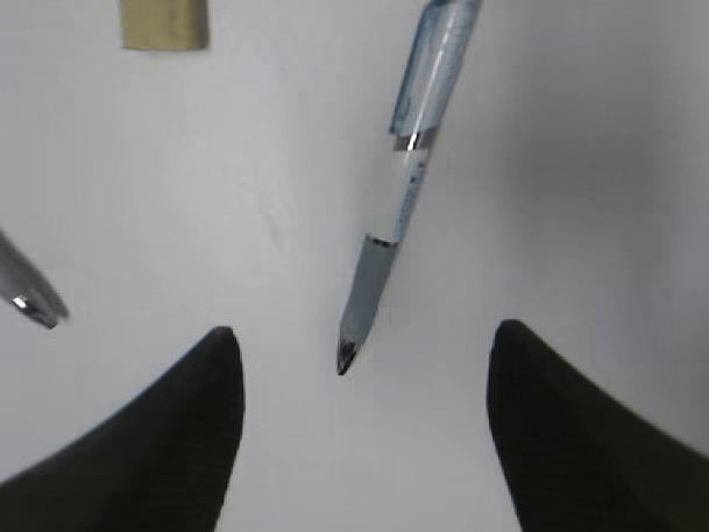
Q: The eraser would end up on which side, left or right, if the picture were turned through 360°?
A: Left.
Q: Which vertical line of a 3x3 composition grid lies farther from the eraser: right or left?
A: Right.
